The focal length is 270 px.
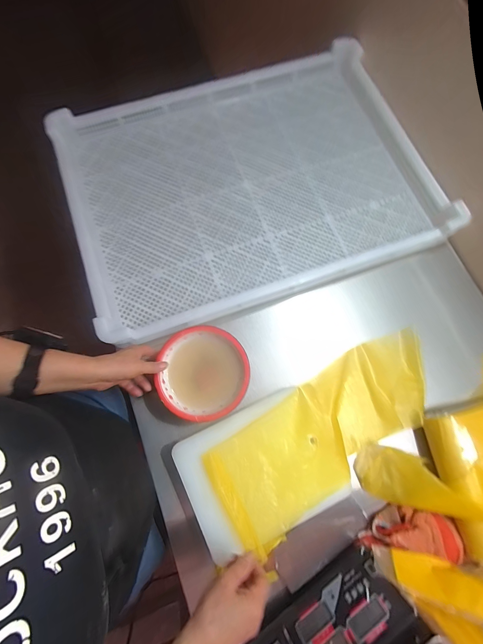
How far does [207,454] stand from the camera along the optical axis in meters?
0.475

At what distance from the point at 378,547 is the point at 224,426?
32.0 centimetres

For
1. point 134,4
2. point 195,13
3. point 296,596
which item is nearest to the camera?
point 296,596

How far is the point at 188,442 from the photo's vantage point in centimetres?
48.6

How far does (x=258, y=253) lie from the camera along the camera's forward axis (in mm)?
608

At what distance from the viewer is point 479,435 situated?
0.497 meters

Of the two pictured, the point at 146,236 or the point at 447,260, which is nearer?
the point at 146,236

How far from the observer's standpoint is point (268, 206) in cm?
64.0

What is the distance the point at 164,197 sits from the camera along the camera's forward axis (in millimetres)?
650

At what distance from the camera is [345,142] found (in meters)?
0.711

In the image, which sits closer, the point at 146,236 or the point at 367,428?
the point at 367,428

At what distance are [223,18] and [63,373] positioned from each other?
0.939 m

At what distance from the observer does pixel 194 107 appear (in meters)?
0.678

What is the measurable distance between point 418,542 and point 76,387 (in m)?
0.597

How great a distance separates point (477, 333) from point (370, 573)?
2.052 ft

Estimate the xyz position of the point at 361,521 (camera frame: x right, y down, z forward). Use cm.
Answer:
(21.2, 35.7, 47.8)

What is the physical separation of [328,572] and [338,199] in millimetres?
753

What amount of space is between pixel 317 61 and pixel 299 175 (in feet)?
1.081

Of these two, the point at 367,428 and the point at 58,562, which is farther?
the point at 367,428

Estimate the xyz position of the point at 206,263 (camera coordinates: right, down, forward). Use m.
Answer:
(-0.081, -0.127, 0.599)

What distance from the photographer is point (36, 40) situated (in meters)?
0.548

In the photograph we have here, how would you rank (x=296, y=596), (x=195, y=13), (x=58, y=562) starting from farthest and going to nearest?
(x=195, y=13), (x=296, y=596), (x=58, y=562)

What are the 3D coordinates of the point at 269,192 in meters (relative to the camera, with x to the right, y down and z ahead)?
(0.061, -0.301, 0.650)
